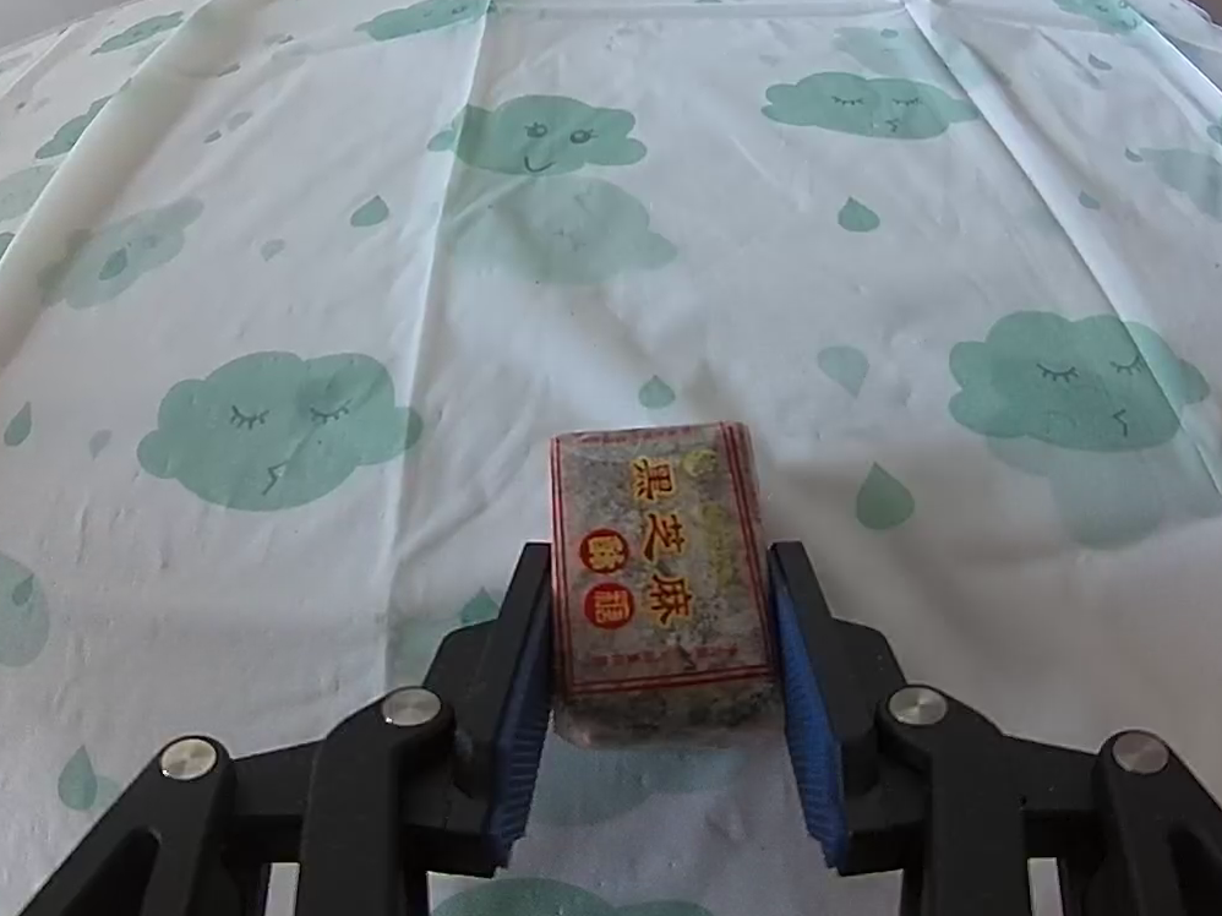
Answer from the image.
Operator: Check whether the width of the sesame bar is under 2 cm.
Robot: No
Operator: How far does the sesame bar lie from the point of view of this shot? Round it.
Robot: About 11 cm
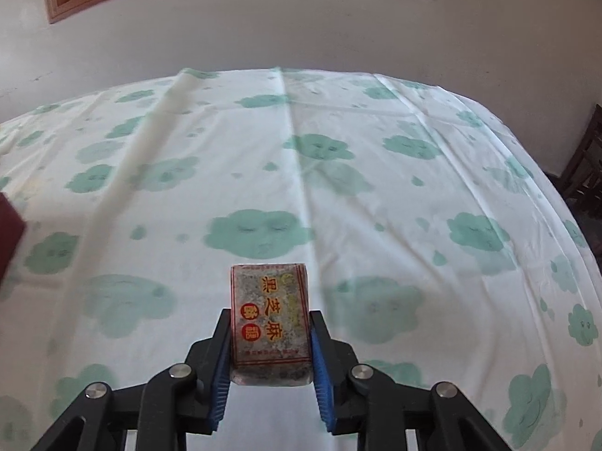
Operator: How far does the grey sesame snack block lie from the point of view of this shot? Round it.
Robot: About 11 cm
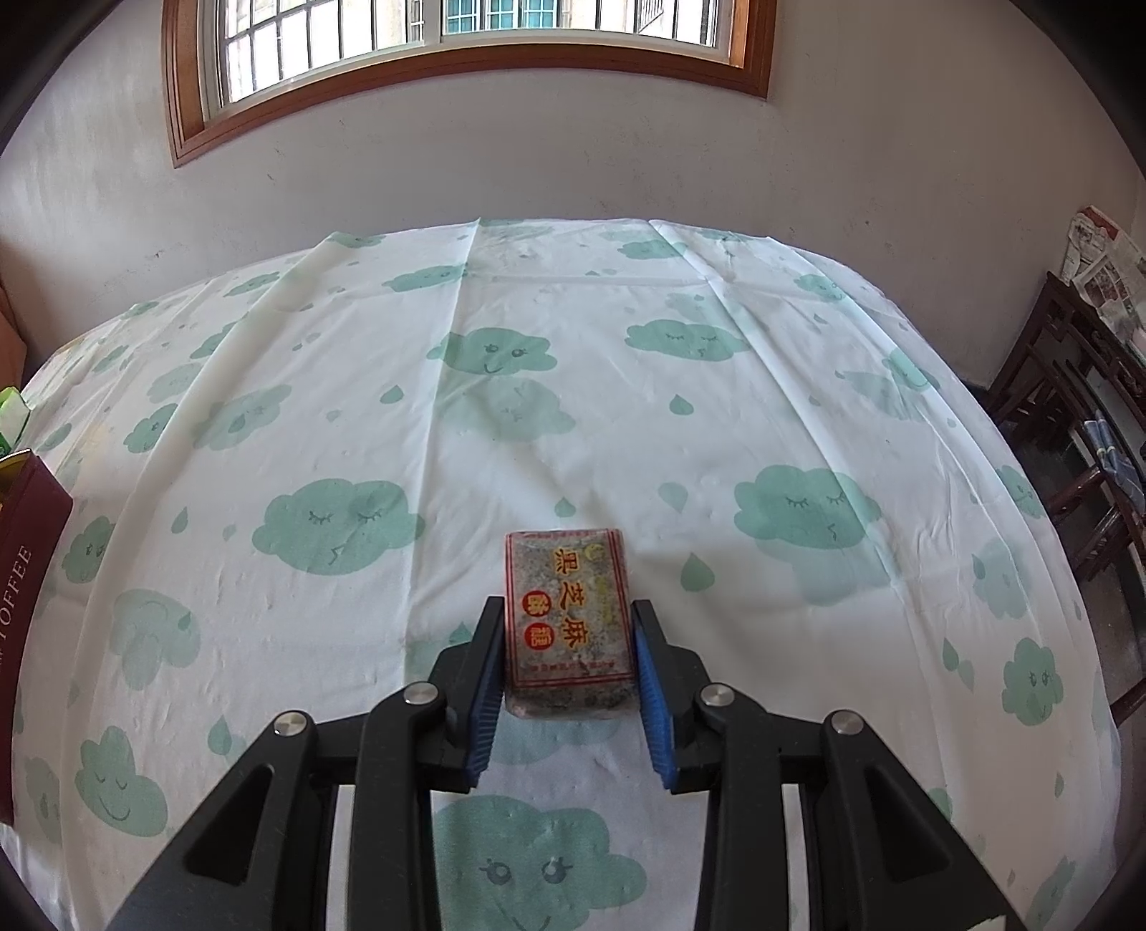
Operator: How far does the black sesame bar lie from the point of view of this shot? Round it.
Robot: About 11 cm
